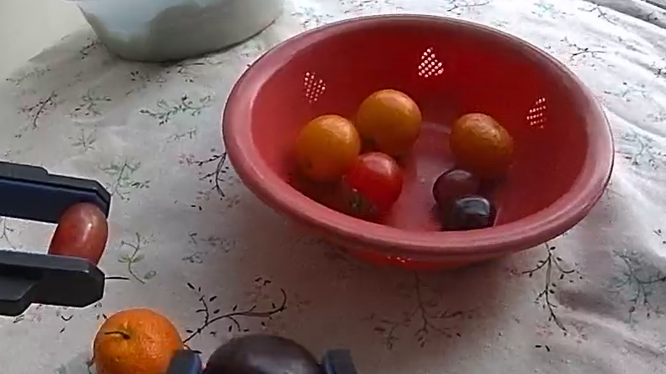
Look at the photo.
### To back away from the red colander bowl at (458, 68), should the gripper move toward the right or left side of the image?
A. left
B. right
A

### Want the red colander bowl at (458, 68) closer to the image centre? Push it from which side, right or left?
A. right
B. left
A

